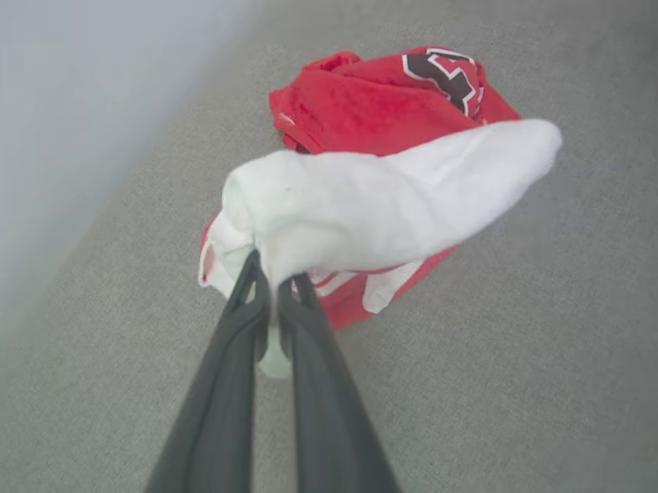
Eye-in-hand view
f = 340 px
Question: Which is nearer in depth, the point at (549, 224) or the point at (451, 31)?
Answer: the point at (549, 224)

Question: Which of the point at (109, 384) and the point at (154, 112) is the camera farther from?
Answer: the point at (154, 112)

Question: Roughly how far is the point at (154, 112) from the point at (105, 361) in the actual scene?
Answer: approximately 40.5 cm

Question: Check whether the distance from the camera to the point at (423, 374) exceeds 20 cm. (yes/no)
Answer: yes

Question: what depth is the point at (57, 444) at
Answer: approximately 26.4 cm

